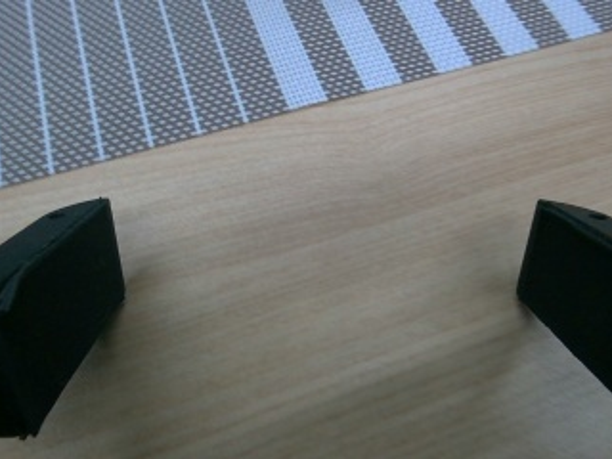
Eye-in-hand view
**Estimate, in the real 3D scene, the distance from point (44, 163) to the striped placemat near (131, 77). Reply in plain English.**
A string stretched from point (44, 163) to the striped placemat near (131, 77) would measure 3 cm.

**If I'm looking through this camera, how far away is the striped placemat near (131, 77)? Reply in plain English.**
The distance between the lens and the striped placemat near (131, 77) is 11 cm.

**Tell me how far into the scene point (44, 163) sits, measured from the camera. Reply in plain English.**
Measured from the camera, point (44, 163) is 10 cm away.

**closer one? point (570, 108) / point (480, 364)
Reply in plain English.**
Between point (570, 108) and point (480, 364), the one closer to the camera is point (480, 364).

**How far off is point (268, 171) from whoever took this picture? Reply in plain English.**
The camera is separated from point (268, 171) by 11 cm.

**Let me know the depth of point (23, 148). Reply in plain English.**
The distance between the camera and point (23, 148) comes out to 10 cm.

